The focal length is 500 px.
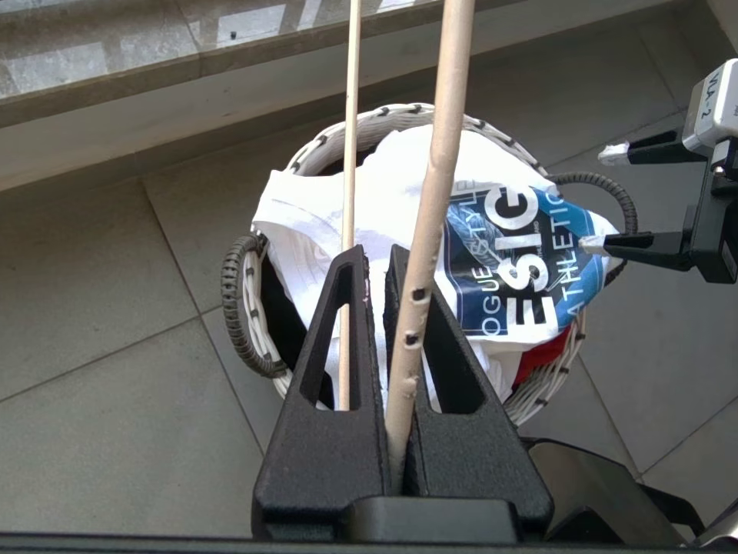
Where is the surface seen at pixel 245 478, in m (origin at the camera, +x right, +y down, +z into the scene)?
(-0.179, 0.290, 0.709)

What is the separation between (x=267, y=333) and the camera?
1.445ft

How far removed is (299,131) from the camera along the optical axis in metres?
0.86

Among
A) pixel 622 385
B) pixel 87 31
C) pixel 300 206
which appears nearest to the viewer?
pixel 300 206

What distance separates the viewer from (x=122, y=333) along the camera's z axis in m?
0.69

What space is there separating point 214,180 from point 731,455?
113.9 cm

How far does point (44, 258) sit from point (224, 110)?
32.5 centimetres

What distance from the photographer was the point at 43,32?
47.3cm

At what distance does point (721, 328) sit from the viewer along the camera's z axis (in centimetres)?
111.8

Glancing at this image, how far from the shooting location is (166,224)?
0.74 meters

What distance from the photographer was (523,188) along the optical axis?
1.506ft

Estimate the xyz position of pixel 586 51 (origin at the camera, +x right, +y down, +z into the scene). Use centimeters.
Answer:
(47.8, -50.0, 115.1)

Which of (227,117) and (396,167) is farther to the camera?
(227,117)

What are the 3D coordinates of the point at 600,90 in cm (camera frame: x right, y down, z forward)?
(50.8, -41.1, 114.8)

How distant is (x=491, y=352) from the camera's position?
454 mm

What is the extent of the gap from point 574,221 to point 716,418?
2.853 ft

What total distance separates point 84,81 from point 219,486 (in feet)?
1.78

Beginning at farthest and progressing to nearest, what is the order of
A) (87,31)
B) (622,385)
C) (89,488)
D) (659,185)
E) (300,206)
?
1. (659,185)
2. (622,385)
3. (89,488)
4. (87,31)
5. (300,206)

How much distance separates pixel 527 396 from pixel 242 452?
417mm

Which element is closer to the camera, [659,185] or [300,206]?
[300,206]

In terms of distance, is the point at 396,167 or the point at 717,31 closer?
the point at 396,167

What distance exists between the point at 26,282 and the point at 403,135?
1.816 feet

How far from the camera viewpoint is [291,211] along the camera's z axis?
0.42 metres
